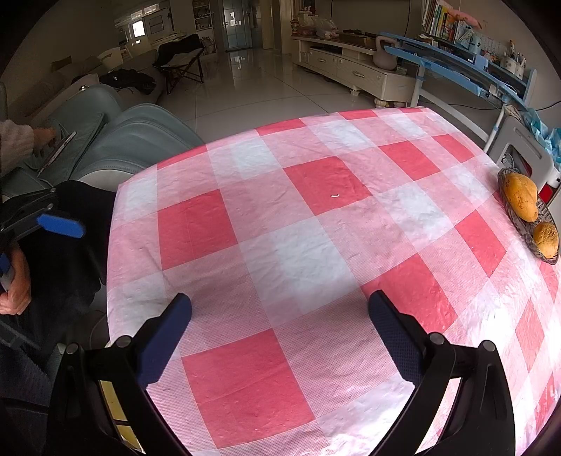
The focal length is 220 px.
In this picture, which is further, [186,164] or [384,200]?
[186,164]

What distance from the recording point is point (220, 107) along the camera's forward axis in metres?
1.32

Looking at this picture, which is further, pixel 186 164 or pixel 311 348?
pixel 186 164

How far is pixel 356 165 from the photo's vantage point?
179 millimetres

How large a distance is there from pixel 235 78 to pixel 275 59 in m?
1.12

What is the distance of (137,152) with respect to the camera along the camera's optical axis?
1.334 ft

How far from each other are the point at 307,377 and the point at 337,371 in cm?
1.6

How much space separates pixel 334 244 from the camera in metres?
0.14

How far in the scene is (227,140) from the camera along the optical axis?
0.20 m

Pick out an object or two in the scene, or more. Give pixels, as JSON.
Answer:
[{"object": "glass fruit dish", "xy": [519, 226]}]

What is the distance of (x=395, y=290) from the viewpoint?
117mm

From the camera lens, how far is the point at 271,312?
0.11 m

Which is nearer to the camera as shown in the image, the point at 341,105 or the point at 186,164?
the point at 186,164

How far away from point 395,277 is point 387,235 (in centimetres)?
3.2

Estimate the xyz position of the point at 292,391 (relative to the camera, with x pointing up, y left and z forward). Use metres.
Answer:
(-0.079, -0.007, 0.089)

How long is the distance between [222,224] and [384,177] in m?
0.14

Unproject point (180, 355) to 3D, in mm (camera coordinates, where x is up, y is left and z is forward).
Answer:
(-66, 55, 97)

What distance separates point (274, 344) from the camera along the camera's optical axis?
10.3 cm
